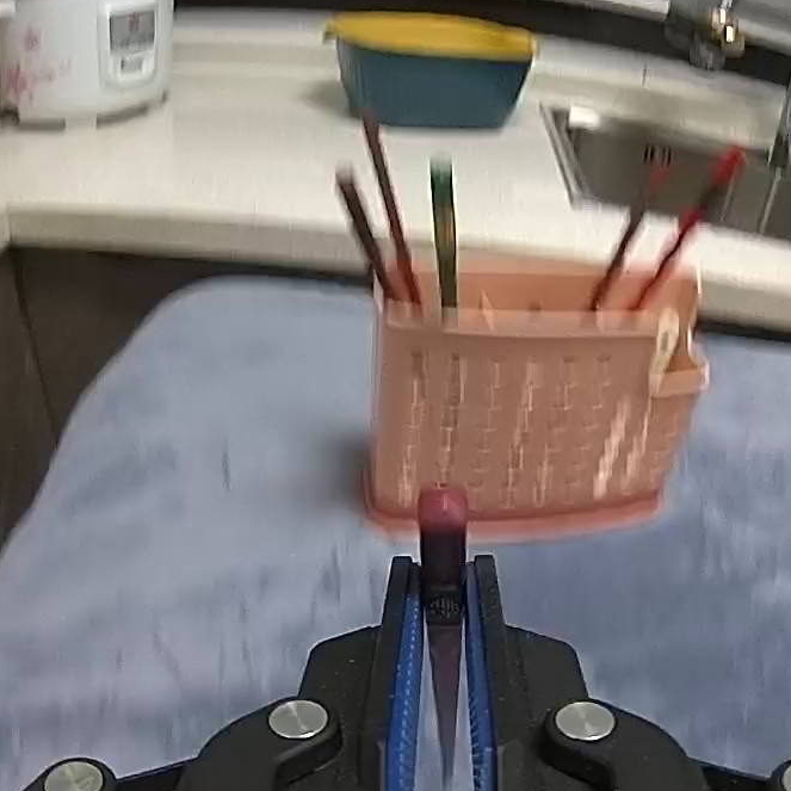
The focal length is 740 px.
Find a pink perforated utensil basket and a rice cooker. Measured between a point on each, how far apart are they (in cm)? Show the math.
Pink perforated utensil basket: pixel (536, 405), depth ≈ 37.4 cm
Rice cooker: pixel (85, 12), depth ≈ 70.4 cm
Gap in the image plane ≈ 64.3 cm
Depth gap = 70.4 - 37.4 = 33.0 cm
Distance = √(gap in the image plane² + depth gap²) = √(64.3² + 33.0²) = 72.3 cm
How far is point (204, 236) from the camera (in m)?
0.634
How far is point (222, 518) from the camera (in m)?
0.410
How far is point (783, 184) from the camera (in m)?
1.049
